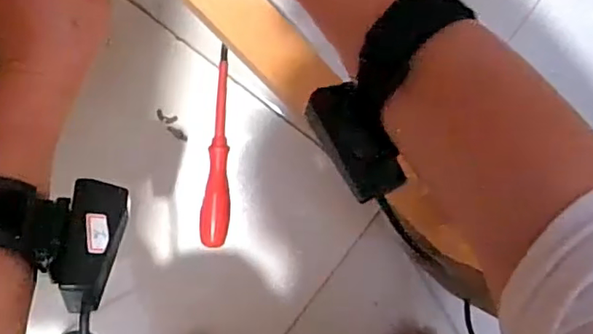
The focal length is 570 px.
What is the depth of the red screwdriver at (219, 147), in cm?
53.2
